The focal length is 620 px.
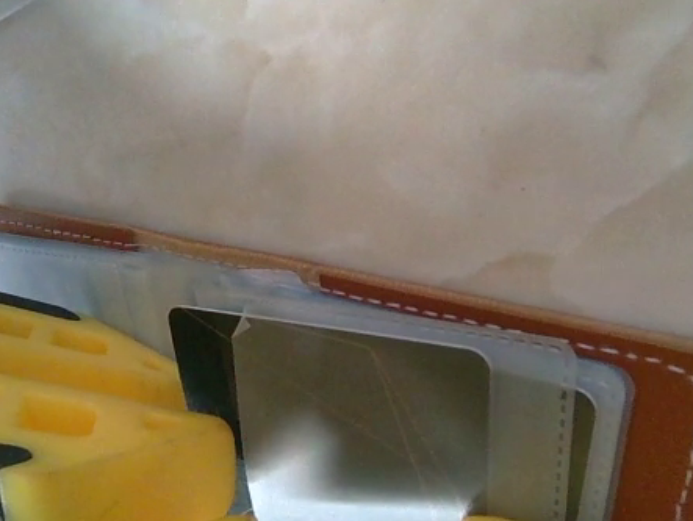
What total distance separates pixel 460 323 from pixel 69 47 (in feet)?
0.28

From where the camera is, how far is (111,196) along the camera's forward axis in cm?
12.2

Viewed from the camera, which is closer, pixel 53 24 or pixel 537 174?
pixel 537 174

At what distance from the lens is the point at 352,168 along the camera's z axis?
0.09 m

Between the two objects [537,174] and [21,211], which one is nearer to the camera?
[537,174]

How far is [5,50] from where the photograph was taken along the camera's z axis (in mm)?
126

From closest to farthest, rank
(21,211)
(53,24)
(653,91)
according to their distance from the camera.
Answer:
1. (653,91)
2. (53,24)
3. (21,211)

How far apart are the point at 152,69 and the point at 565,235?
0.236ft

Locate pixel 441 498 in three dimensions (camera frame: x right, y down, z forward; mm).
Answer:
(14, 36, 90)

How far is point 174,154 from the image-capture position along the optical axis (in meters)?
0.11

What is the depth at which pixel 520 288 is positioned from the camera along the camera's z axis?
8.1cm

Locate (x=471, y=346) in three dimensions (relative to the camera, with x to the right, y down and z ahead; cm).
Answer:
(1.7, 1.2, 8.2)

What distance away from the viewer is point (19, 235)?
13.7 cm

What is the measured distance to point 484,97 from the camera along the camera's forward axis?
0.248 feet

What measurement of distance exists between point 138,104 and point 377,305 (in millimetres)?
56

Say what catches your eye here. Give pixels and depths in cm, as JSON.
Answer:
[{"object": "credit card", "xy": [360, 429], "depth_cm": 9.3}]

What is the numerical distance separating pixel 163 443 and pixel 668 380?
0.07 meters

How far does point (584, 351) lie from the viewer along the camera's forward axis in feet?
0.25
